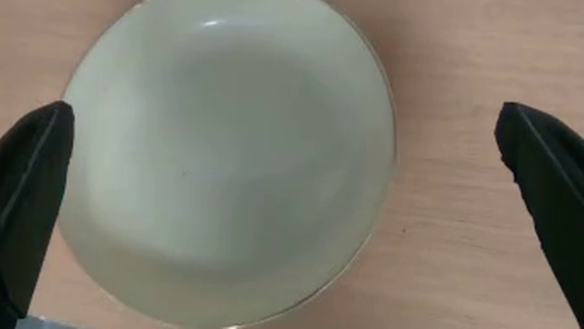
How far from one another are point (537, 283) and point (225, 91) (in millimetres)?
153

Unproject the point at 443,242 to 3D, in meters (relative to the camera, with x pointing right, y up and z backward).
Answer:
(0.062, -0.032, -0.238)

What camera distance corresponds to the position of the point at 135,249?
0.24 metres

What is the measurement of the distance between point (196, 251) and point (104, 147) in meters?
0.06

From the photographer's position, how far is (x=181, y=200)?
9.80 inches

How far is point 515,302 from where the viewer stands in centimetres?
22.9

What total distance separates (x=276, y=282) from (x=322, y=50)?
10.1 cm

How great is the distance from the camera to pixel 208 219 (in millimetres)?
246

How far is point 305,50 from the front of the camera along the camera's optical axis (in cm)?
24.9

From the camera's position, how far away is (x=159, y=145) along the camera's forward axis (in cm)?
25.4

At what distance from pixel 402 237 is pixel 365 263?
0.02 meters

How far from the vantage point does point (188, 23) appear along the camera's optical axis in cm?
25.4

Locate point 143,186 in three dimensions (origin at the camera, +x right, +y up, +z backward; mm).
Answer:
(-68, -10, -250)

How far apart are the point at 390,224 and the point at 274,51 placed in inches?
3.63

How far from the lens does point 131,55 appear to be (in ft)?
0.84

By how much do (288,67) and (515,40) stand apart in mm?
98

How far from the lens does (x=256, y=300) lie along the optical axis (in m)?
0.22

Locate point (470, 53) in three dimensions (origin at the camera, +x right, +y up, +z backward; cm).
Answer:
(7.7, 4.8, -24.6)
